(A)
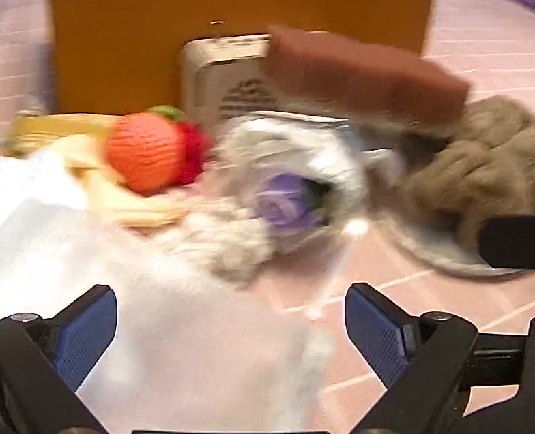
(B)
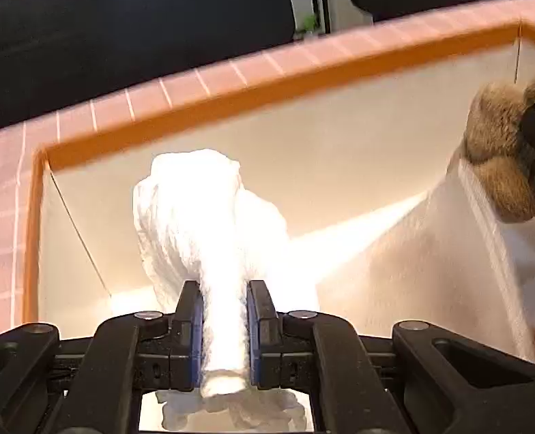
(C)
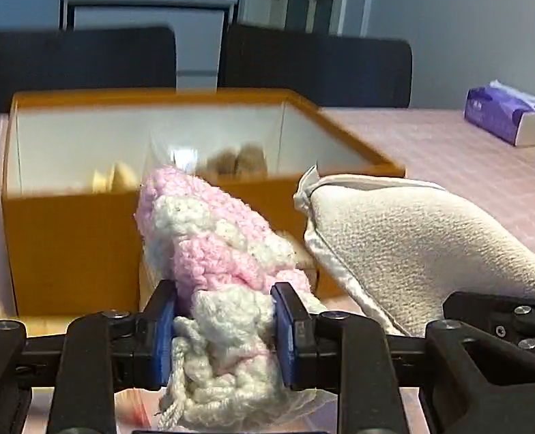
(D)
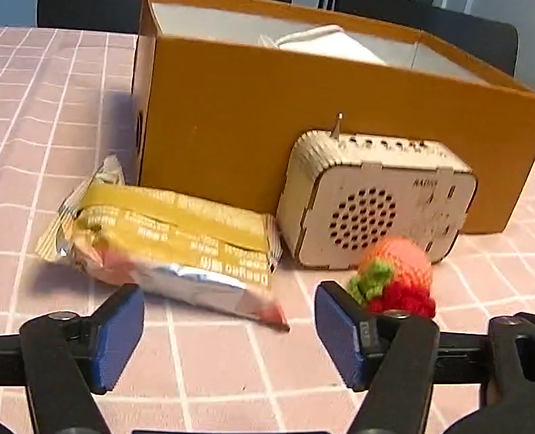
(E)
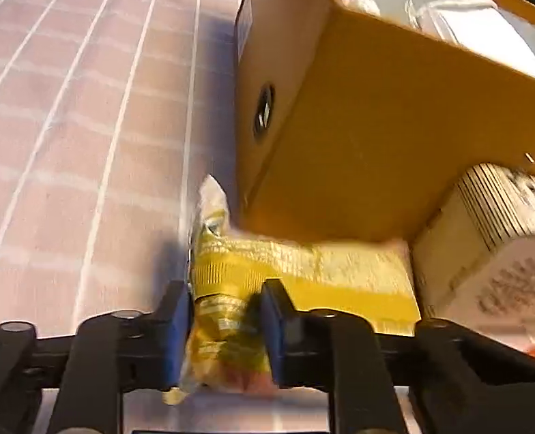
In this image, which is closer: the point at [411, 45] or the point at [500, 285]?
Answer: The point at [411, 45]
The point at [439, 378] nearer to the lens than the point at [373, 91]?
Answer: Yep
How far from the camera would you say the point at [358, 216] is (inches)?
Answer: 9.1 inches
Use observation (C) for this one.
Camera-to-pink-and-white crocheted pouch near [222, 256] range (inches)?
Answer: 5.5 inches
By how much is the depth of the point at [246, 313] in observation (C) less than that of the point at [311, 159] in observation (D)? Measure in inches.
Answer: 5.8 inches
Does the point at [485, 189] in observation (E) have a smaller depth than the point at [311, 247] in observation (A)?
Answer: Yep
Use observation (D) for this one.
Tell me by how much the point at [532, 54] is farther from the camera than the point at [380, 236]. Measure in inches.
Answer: 31.0 inches
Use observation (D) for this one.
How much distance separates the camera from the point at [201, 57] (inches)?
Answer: 9.9 inches
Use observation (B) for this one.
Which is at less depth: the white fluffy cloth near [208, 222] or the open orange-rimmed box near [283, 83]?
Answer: The white fluffy cloth
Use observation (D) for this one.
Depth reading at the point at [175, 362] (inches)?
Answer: 8.6 inches
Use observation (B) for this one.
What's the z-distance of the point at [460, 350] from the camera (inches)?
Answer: 3.5 inches
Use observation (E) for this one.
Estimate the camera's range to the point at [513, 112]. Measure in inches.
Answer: 7.5 inches
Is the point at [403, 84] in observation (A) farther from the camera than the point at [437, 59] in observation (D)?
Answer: Nope
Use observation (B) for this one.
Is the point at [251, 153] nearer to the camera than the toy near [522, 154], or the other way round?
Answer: The toy near [522, 154]
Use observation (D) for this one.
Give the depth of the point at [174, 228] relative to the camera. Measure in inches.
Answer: 9.9 inches
